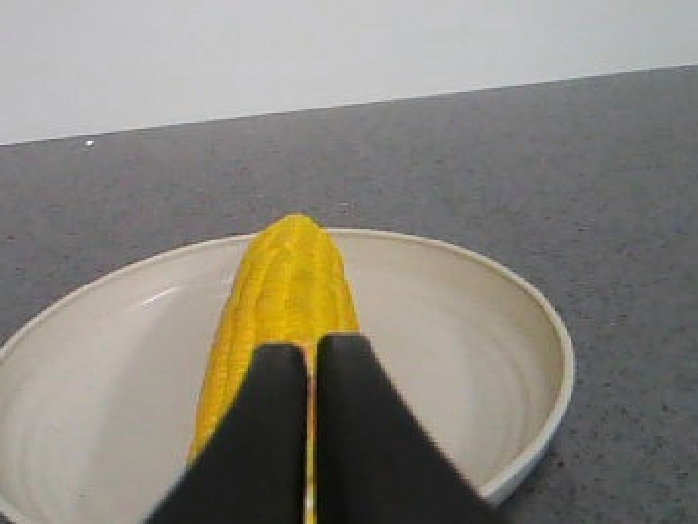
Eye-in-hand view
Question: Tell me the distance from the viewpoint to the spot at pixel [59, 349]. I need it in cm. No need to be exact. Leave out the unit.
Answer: 35

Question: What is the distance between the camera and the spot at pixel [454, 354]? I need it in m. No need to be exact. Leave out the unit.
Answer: 0.34

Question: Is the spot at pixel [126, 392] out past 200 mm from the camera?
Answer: Yes

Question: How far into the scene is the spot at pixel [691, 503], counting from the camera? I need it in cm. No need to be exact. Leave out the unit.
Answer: 28

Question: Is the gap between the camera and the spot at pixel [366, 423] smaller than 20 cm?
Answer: Yes

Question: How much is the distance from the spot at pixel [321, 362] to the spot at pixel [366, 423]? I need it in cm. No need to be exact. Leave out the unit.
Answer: 2

